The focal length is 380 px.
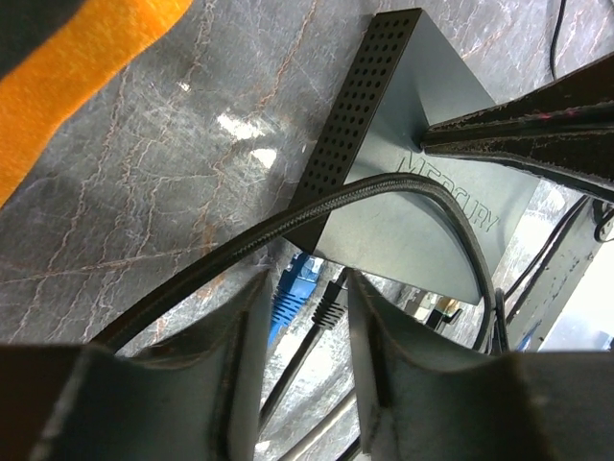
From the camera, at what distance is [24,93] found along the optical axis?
2.71 inches

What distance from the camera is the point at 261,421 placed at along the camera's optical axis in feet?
0.59

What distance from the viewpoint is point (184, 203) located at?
0.436 feet

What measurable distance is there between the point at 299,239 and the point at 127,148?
0.222 feet

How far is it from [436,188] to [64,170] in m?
0.13

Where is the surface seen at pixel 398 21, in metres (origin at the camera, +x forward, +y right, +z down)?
(0.142, 0.033, -0.080)

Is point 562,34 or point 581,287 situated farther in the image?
point 581,287

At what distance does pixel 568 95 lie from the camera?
0.341 ft

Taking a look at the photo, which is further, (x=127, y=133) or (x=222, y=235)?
(x=222, y=235)

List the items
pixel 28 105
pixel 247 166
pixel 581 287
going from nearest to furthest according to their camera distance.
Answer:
pixel 28 105
pixel 247 166
pixel 581 287

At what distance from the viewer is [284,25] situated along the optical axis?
0.13 m

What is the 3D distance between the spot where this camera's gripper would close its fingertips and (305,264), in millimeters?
7

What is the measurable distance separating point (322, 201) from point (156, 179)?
5.6 cm

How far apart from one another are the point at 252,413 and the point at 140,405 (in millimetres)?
64

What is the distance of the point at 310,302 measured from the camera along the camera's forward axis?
7.42 inches

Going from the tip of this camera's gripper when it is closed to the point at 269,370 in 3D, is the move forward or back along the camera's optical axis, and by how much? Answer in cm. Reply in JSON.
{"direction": "forward", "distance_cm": 3.8}

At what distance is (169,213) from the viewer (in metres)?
0.13

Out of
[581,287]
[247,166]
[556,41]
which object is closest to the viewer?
[247,166]

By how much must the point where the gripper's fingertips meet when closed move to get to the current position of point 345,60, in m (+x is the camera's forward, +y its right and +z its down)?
(0.004, 0.015, -0.089)

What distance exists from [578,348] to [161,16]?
2.315 feet

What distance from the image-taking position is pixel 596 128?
0.10m

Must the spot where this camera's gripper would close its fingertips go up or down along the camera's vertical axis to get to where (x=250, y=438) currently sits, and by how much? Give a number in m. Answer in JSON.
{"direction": "down", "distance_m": 0.036}

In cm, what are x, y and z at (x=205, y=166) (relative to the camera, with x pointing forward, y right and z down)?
(13.3, -3.8, -2.3)

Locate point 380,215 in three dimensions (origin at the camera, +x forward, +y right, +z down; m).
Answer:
(0.159, 0.029, -0.007)

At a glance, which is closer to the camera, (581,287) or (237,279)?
(237,279)

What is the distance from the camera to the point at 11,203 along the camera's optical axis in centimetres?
10.3

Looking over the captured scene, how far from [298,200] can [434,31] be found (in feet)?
0.27
